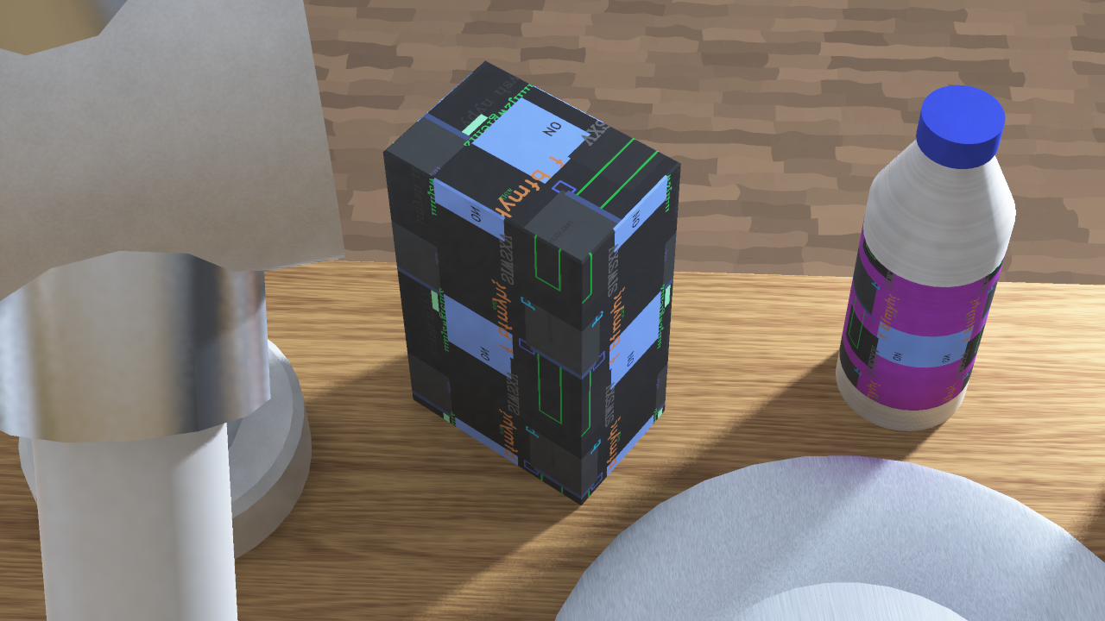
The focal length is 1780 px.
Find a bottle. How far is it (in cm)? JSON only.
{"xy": [927, 266], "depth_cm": 66.9}
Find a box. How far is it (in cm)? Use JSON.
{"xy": [534, 276], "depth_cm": 63.4}
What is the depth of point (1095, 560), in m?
0.69
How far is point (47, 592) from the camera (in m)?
0.42
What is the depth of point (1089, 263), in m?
1.89
